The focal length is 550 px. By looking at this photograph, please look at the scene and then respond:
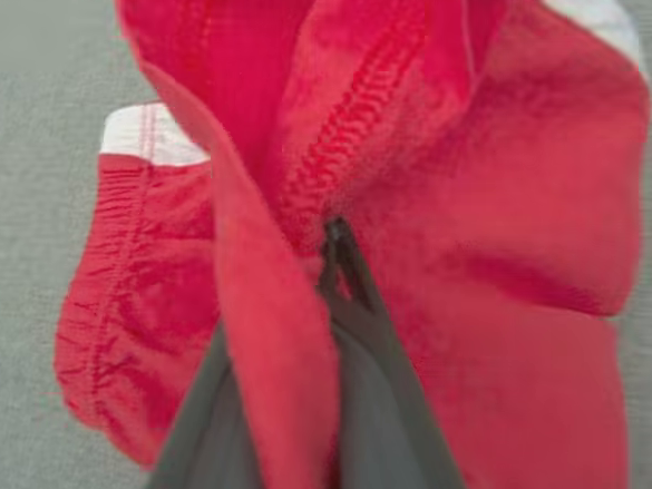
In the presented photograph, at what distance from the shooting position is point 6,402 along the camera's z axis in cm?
23.2

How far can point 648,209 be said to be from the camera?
175 millimetres

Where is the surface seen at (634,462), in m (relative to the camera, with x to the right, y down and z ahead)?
(0.084, 0.060, 0.163)

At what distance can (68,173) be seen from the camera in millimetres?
249

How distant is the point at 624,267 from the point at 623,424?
1.70 inches

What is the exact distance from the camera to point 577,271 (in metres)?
0.160

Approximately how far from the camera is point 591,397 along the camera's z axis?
0.159 m

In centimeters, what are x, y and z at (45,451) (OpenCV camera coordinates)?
(-11.3, 8.4, 22.2)

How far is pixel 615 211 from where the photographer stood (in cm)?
16.4

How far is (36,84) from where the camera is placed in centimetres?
27.5

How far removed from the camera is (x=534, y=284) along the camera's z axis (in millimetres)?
158

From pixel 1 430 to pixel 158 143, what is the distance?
0.146m

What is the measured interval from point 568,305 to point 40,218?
221mm

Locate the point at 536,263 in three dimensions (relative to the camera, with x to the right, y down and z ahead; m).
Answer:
(0.057, 0.005, 0.156)

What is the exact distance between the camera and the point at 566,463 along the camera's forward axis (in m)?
0.149

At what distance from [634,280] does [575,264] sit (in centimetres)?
2.6
